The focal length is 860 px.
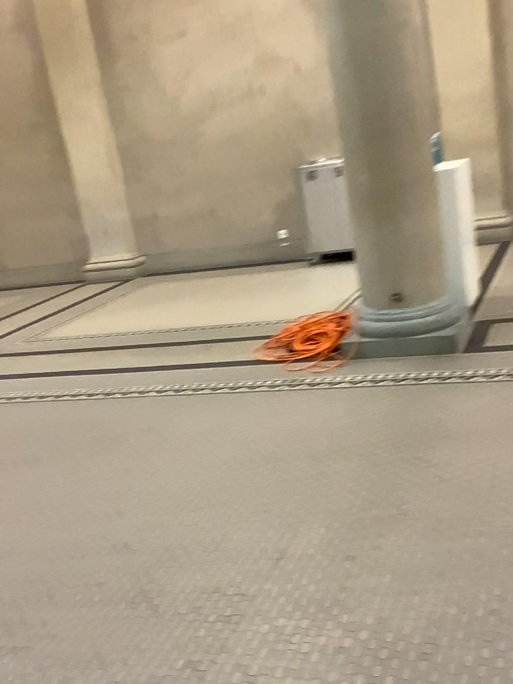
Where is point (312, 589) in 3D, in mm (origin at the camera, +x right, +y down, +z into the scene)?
(183, 813, 2793)

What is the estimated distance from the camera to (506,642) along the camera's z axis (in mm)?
2330

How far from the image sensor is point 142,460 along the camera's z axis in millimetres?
4218

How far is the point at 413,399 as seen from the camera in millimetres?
4392

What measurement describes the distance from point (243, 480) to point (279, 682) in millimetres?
1489

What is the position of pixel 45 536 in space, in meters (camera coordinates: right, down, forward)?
(-0.86, 0.80, 3.52)

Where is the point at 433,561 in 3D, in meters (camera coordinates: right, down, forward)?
(0.59, 0.73, 2.83)

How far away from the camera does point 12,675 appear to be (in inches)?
102

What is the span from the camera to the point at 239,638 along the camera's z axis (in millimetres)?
2581

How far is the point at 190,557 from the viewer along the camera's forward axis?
124 inches

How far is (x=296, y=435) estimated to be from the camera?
4195 millimetres

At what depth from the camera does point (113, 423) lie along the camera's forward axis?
483cm

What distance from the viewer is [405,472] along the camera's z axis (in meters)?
3.56
